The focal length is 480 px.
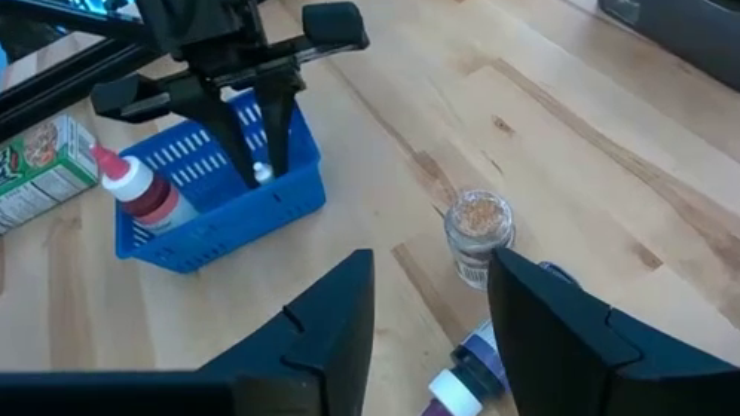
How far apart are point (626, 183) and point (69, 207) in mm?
485

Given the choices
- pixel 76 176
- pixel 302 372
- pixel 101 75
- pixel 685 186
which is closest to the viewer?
pixel 302 372

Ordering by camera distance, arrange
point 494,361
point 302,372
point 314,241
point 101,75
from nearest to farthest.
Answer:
point 302,372, point 494,361, point 314,241, point 101,75

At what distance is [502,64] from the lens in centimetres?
41.3

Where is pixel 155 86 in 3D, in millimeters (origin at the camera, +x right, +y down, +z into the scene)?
(-144, -82, 330)

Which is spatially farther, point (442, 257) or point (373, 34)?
point (373, 34)

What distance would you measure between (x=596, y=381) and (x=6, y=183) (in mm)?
533

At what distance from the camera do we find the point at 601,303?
7.6 centimetres

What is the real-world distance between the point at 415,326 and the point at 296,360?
0.825 feet

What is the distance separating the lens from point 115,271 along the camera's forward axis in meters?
0.405

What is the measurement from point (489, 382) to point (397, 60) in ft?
1.036

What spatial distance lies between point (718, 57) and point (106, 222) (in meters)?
0.512

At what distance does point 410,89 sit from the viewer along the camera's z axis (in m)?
0.428

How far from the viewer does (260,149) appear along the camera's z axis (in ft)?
1.366

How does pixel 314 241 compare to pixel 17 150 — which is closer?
pixel 314 241

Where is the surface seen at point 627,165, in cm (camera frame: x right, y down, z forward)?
(17.7, -2.9, 32.2)

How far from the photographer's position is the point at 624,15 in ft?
1.282

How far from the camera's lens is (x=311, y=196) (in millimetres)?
359

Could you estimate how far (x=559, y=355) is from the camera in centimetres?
7.1

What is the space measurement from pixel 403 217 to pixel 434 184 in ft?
0.116

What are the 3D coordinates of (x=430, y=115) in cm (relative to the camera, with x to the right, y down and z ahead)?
(5.1, -7.8, 40.3)

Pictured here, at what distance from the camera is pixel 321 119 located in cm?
44.1

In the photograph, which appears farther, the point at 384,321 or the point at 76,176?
the point at 76,176
